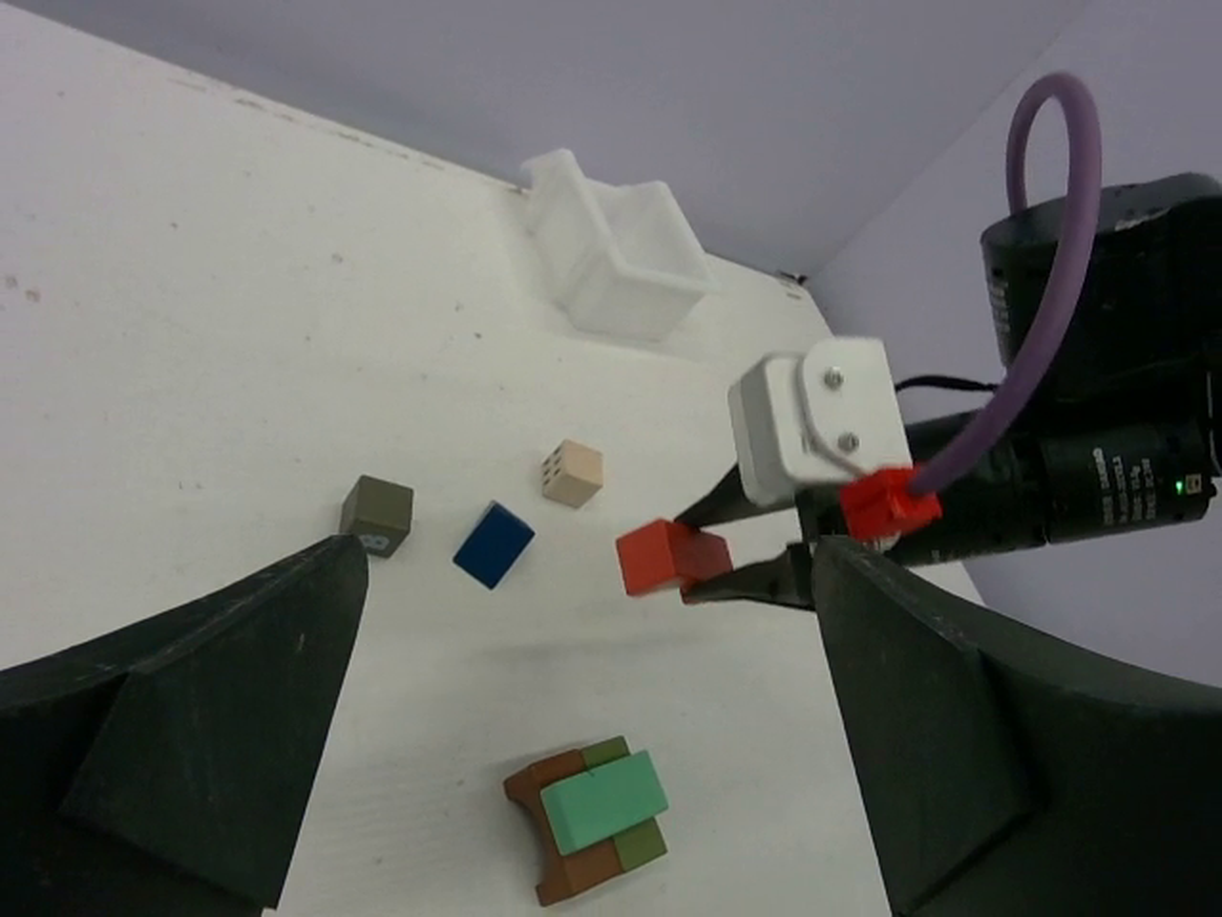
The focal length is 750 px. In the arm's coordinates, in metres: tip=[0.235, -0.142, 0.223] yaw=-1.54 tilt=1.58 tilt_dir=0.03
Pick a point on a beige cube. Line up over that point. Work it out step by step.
Beige cube: pixel (575, 467)
Going straight down, the gripper lands at: (287, 867)
Offset right in the image ≈ 0.105 m
Offset up in the image ≈ 0.242 m
Image right, in the arm's axes = (cos(yaw), sin(yaw)) = (cos(-1.54), sin(-1.54)) = (0.031, -1.000)
Image up, in the arm's axes = (-sin(yaw), cos(yaw)) = (1.000, 0.031)
Move = offset right × image right + offset up × image up = 0.105 × (0.031, -1.000) + 0.242 × (1.000, 0.031) = (0.245, -0.097) m
New position = tip + move = (0.235, -0.142) + (0.245, -0.097) = (0.480, -0.239) m
Distance to move = √(0.245² + (-0.097)²) = 0.264 m
Lined up before moving (within 0.02 m)? 0.264 ≥ 0.02, so no
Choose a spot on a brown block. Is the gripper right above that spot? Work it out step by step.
Brown block: pixel (575, 874)
Going straight down, the gripper lands at: (287, 867)
Offset right in the image ≈ 0.116 m
Offset up in the image ≈ 0.005 m
Image right, in the arm's axes = (cos(yaw), sin(yaw)) = (cos(-1.54), sin(-1.54)) = (0.031, -1.000)
Image up, in the arm's axes = (-sin(yaw), cos(yaw)) = (1.000, 0.031)
Move = offset right × image right + offset up × image up = 0.116 × (0.031, -1.000) + 0.005 × (1.000, 0.031) = (0.009, -0.116) m
New position = tip + move = (0.235, -0.142) + (0.009, -0.116) = (0.244, -0.258) m
Distance to move = √(0.009² + (-0.116)²) = 0.116 m
Lined up (within 0.02 m)? 0.116 ≥ 0.02, so no
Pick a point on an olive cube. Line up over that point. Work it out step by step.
Olive cube: pixel (375, 514)
Going straight down, the gripper lands at: (287, 867)
Offset right in the image ≈ -0.009 m (measured parallel to the ground, though from here the point appears right of the landing spot)
Offset up in the image ≈ 0.155 m
Image right, in the arm's axes = (cos(yaw), sin(yaw)) = (cos(-1.54), sin(-1.54)) = (0.031, -1.000)
Image up, in the arm's axes = (-sin(yaw), cos(yaw)) = (1.000, 0.031)
Move = offset right × image right + offset up × image up = -0.009 × (0.031, -1.000) + 0.155 × (1.000, 0.031) = (0.155, 0.014) m
New position = tip + move = (0.235, -0.142) + (0.155, 0.014) = (0.390, -0.128) m
Distance to move = √(0.155² + 0.014²) = 0.156 m
Lined up before moving (within 0.02 m)? 0.156 ≥ 0.02, so no
